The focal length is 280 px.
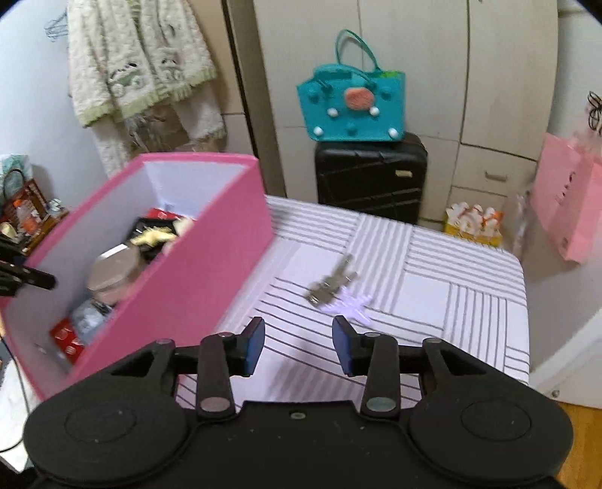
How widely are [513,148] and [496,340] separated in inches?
36.72

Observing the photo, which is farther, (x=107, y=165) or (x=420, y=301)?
(x=107, y=165)

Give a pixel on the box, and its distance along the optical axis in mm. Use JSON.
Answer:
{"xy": [196, 271], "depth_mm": 224}

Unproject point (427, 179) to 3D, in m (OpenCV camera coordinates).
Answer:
(0.514, -0.321, 0.983)

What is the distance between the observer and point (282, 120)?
3.234 feet

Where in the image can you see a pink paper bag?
[568,210]

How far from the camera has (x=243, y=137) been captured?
1229mm

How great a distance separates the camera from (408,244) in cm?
31.9

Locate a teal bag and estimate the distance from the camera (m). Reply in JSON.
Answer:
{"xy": [352, 109], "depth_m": 0.708}

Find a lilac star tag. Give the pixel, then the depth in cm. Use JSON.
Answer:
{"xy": [348, 306], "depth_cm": 27.0}

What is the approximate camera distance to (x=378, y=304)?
0.878ft

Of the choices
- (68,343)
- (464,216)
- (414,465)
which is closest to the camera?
(414,465)

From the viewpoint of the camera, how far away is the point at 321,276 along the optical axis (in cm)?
30.1

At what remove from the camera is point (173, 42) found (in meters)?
0.76

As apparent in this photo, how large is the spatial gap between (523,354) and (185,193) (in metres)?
0.45

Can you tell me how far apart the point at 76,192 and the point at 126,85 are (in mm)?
821

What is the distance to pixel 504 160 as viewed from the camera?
78.6 centimetres

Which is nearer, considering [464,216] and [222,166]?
[222,166]

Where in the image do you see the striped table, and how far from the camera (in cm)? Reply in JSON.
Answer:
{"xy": [433, 263], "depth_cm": 29.4}

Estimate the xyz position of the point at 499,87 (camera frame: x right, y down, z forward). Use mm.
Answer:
(674, -577, 610)

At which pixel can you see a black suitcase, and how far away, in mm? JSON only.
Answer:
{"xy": [371, 176], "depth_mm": 815}

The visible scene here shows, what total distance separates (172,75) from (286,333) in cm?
106.5

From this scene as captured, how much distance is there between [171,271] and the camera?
195 mm
